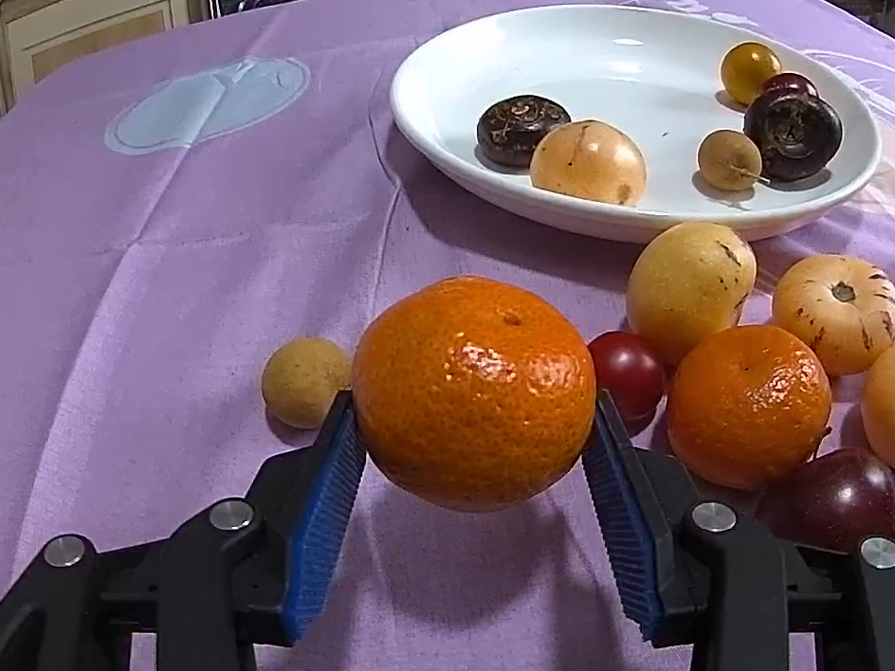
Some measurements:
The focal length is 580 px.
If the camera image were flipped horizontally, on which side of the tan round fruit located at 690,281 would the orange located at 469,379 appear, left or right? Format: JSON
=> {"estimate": "right"}
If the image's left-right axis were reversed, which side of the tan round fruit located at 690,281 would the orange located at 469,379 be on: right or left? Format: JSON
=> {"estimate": "right"}
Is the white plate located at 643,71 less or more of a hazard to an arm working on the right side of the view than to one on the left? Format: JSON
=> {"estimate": "more"}
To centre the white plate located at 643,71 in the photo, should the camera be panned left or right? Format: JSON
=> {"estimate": "right"}
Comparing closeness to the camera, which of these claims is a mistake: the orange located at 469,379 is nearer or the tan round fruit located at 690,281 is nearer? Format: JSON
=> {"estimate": "the tan round fruit is nearer"}
